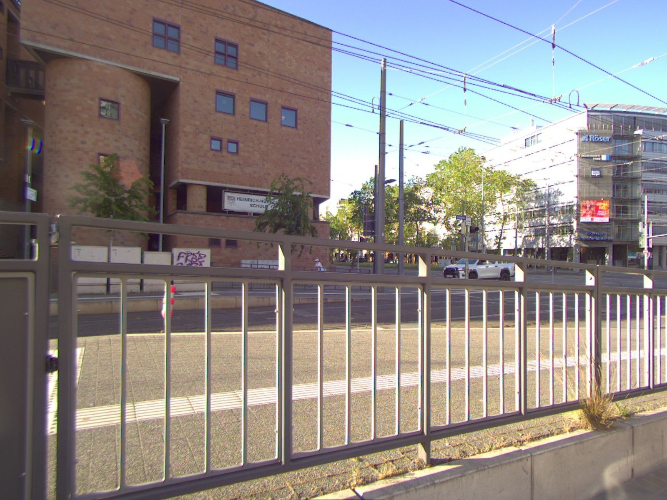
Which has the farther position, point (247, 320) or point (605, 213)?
point (605, 213)

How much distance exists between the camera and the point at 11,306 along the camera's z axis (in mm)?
9083

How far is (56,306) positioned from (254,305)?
456cm

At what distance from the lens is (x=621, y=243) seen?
220 ft

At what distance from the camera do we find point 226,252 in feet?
98.3

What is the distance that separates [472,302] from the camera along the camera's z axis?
12899 millimetres

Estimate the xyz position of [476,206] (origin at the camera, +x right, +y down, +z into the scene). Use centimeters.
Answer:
(2230, -659, 6324)

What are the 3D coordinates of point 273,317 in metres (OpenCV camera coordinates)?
(-1.36, 1.47, 9.34)

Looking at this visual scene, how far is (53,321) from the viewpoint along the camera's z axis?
848 cm

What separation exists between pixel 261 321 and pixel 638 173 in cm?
7677

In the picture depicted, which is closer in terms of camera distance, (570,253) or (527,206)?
(570,253)

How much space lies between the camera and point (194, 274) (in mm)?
13600

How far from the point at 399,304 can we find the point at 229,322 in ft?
17.3

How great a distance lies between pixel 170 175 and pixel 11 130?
16.3 m

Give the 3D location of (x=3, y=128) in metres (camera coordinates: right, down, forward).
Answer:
(-26.94, -9.49, 34.38)

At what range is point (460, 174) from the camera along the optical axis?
6455 centimetres

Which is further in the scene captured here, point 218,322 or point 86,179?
point 86,179

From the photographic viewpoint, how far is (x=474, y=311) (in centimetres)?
1063

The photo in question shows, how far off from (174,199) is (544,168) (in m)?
62.8

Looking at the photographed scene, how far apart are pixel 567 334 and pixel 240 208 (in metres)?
27.0

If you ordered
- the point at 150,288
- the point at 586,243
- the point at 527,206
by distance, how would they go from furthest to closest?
the point at 527,206 → the point at 586,243 → the point at 150,288

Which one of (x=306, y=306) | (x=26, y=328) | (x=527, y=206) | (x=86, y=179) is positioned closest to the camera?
(x=26, y=328)

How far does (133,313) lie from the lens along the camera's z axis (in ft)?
32.0
